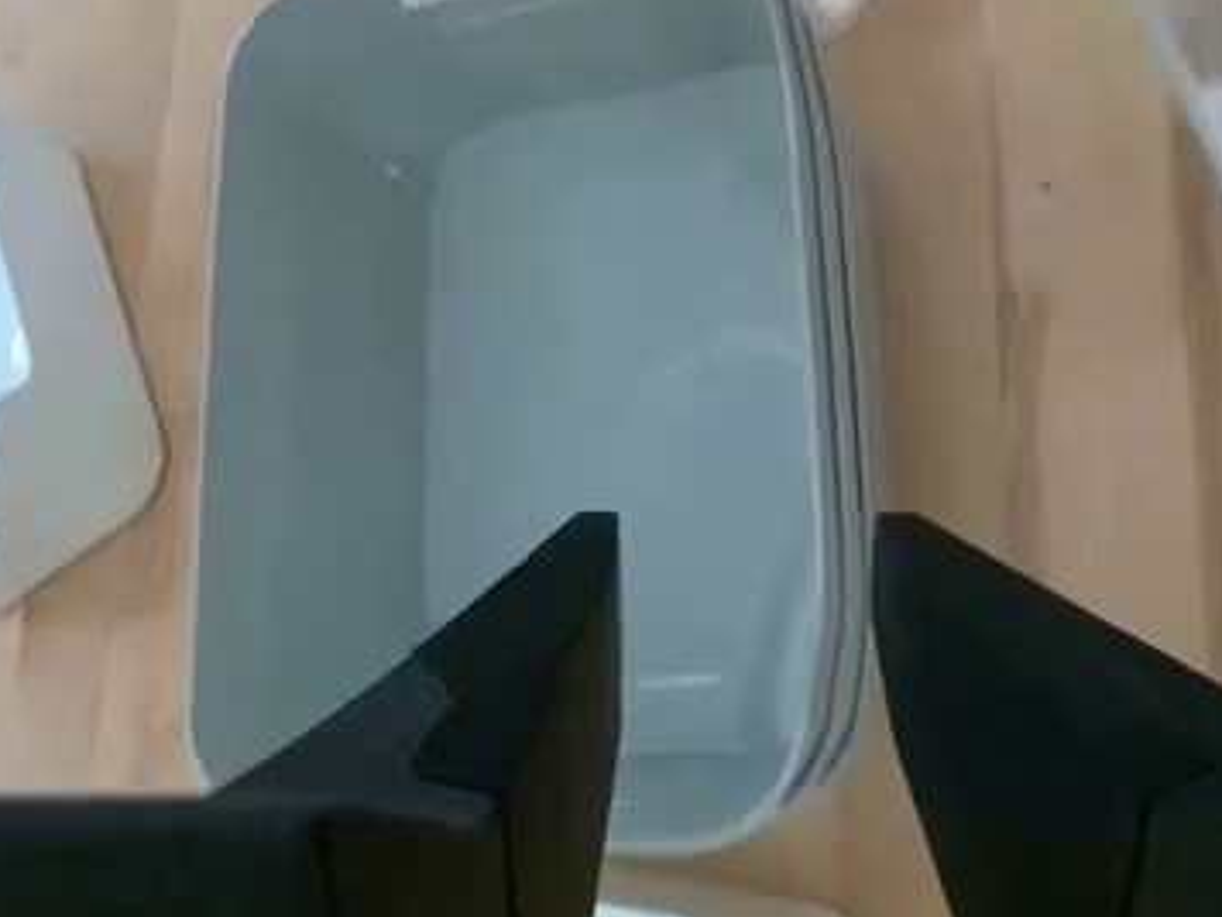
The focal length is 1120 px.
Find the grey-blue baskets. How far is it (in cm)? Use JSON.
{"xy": [537, 362], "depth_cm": 32.9}
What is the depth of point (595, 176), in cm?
32.4
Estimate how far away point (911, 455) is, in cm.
31.4
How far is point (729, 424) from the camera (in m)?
0.311
